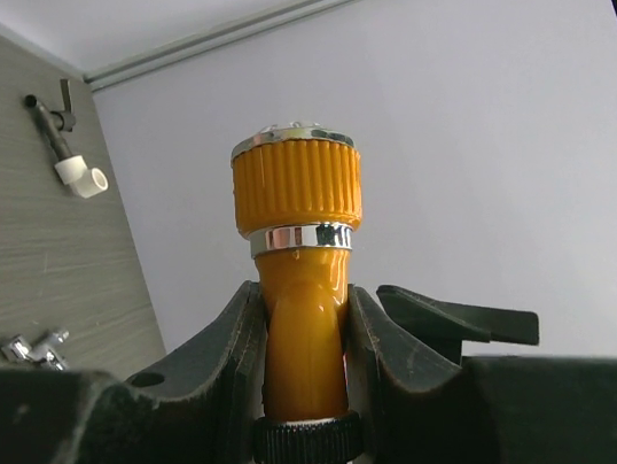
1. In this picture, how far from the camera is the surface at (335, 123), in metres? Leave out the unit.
0.805
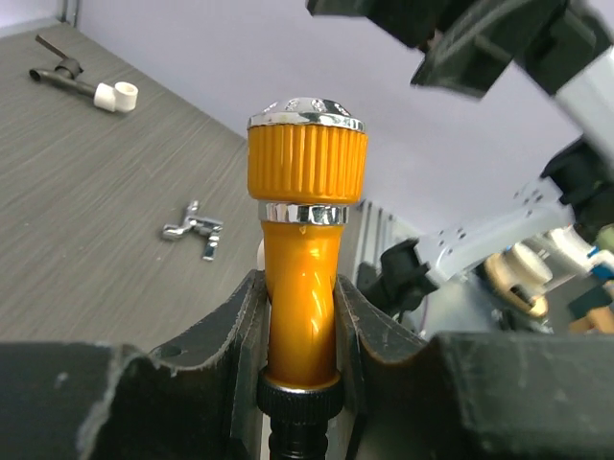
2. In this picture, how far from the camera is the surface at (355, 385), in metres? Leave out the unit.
0.081
